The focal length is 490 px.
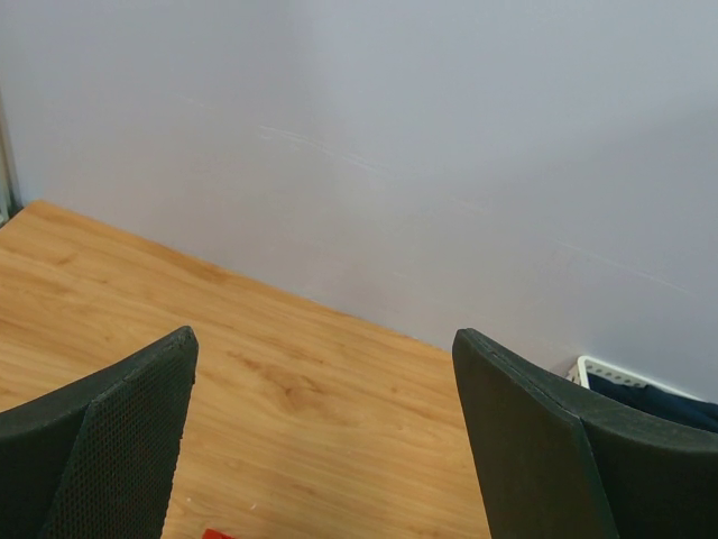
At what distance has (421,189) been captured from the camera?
56.0 centimetres

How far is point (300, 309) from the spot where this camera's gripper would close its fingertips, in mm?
535

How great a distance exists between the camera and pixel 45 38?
0.505 metres

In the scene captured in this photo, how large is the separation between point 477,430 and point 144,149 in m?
0.568

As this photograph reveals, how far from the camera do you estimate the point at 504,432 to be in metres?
0.112

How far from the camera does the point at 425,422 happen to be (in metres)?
0.620

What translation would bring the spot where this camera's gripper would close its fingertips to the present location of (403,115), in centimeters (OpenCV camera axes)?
(5.5, -18.0, 35.8)

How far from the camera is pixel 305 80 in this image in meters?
0.498

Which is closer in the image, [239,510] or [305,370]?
[239,510]

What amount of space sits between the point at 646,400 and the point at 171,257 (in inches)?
26.97

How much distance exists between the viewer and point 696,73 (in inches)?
17.58

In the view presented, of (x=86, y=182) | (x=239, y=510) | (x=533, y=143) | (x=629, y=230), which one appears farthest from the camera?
(x=86, y=182)

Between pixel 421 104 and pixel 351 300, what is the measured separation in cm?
29.1

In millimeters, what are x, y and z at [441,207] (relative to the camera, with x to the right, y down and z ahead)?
(94, -72, 570)

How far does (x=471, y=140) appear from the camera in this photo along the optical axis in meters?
0.515

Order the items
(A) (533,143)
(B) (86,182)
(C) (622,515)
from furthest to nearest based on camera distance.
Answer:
1. (B) (86,182)
2. (A) (533,143)
3. (C) (622,515)

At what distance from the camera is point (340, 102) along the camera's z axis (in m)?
0.508

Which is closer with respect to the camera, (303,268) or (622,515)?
(622,515)

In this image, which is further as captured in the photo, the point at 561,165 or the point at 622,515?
the point at 561,165

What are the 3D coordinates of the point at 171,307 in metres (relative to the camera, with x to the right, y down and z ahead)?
(-0.242, 0.048, 0.608)

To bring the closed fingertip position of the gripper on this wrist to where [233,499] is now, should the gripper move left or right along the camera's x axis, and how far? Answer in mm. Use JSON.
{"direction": "left", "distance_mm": 117}

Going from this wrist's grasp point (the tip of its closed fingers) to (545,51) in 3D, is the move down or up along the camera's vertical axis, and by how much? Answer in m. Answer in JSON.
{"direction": "up", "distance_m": 0.219}

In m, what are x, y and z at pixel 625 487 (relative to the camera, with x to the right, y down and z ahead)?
(0.037, 0.030, 0.068)

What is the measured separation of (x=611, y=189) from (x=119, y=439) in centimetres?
55.1

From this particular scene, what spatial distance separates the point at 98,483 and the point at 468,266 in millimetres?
570

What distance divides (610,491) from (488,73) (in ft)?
1.520

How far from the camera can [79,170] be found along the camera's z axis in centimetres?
61.1
